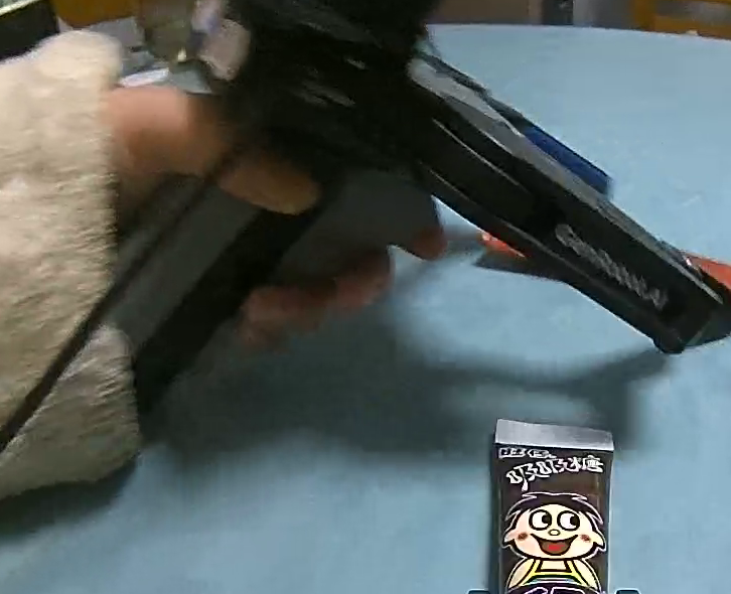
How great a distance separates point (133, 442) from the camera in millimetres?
230

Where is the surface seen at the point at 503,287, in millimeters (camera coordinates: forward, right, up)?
(290, 54, 4)

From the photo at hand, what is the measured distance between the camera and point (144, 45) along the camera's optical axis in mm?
762

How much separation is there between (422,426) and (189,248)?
0.294 ft

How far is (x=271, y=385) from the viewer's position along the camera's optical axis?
0.26 metres

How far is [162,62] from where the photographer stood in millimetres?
768

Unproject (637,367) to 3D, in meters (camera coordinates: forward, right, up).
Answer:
(0.236, 0.090, -0.023)

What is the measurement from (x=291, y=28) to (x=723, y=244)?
8.46 inches

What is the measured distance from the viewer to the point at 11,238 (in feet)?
0.63

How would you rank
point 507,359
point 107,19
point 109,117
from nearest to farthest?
point 109,117
point 507,359
point 107,19

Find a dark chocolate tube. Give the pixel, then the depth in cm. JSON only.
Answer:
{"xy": [554, 548], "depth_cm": 12.9}

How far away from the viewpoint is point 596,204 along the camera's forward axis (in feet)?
0.61

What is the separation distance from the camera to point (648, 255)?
0.617 ft

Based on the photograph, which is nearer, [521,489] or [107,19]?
[521,489]

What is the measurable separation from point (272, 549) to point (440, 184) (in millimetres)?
106

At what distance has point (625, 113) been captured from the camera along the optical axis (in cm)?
45.6

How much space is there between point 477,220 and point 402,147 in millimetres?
27

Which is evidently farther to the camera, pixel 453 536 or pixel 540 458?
pixel 453 536
